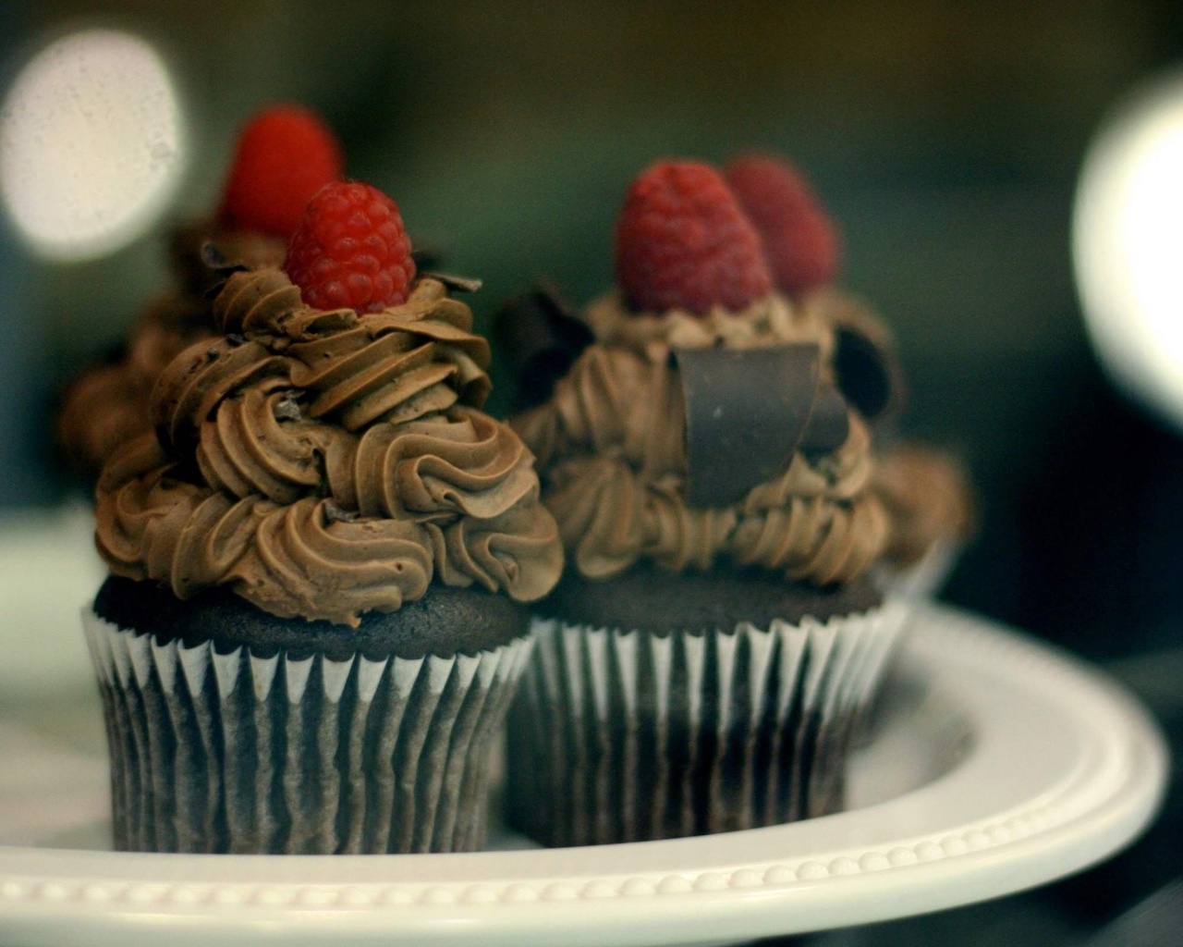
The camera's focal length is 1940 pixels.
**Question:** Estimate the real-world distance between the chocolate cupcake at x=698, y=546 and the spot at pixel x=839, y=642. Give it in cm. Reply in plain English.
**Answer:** Around 3 cm.

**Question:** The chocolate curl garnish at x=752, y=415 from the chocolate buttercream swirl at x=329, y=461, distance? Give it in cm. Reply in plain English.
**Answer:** Straight line: 7 cm.

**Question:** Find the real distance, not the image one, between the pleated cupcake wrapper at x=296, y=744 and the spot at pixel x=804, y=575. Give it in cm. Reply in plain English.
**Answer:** Just about 9 cm.

